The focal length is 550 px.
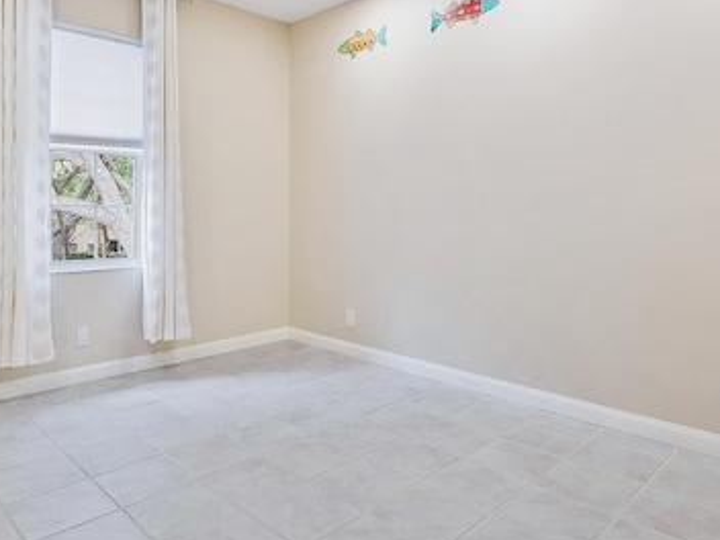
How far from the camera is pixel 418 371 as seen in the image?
4.12 meters

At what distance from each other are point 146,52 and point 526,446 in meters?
3.56

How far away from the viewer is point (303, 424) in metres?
3.21

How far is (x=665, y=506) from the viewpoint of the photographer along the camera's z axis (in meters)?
2.45

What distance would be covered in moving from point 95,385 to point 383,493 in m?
2.32

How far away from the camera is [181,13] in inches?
160

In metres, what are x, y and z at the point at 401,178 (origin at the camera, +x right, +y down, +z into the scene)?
(0.30, -0.70, 4.10)

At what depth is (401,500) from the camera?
2.44m

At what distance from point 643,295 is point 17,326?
3.60 metres

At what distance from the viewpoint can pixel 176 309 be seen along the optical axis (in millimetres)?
4144

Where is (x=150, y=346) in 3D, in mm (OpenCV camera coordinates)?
(-1600, 561, 4193)

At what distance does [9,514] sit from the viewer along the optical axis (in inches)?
87.8

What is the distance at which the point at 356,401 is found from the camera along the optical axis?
3573mm

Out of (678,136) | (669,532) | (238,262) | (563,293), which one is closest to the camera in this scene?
(669,532)

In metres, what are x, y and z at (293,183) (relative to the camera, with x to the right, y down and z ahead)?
(-0.62, -0.81, 4.95)

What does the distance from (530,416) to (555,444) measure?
38cm

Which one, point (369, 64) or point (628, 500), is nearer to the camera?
point (628, 500)

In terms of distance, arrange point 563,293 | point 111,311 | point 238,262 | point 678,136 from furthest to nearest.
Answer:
point 238,262 → point 111,311 → point 563,293 → point 678,136

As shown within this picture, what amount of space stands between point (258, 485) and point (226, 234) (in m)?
2.51

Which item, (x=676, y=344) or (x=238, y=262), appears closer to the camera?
(x=676, y=344)

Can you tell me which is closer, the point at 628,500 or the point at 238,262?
the point at 628,500

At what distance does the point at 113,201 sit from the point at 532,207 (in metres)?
2.96

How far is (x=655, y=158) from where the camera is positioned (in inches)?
115
